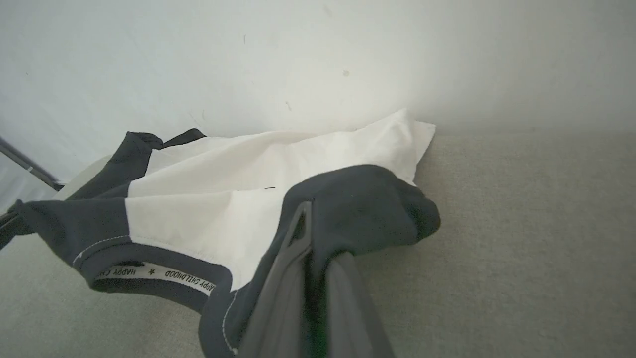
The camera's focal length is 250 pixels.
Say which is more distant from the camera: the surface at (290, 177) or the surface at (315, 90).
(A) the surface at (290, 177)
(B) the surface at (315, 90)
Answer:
(B) the surface at (315, 90)
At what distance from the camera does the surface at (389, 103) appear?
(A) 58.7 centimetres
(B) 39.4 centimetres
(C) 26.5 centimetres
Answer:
(B) 39.4 centimetres
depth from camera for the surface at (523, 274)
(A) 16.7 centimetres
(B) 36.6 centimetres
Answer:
(A) 16.7 centimetres
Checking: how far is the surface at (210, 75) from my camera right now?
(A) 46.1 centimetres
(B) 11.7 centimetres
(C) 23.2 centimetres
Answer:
(A) 46.1 centimetres
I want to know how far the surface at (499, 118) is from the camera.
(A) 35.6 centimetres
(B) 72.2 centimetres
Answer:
(A) 35.6 centimetres
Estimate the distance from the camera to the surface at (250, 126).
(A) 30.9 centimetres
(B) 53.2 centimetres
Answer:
(B) 53.2 centimetres
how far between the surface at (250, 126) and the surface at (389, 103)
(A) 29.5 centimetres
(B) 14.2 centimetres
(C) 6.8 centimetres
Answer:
(A) 29.5 centimetres
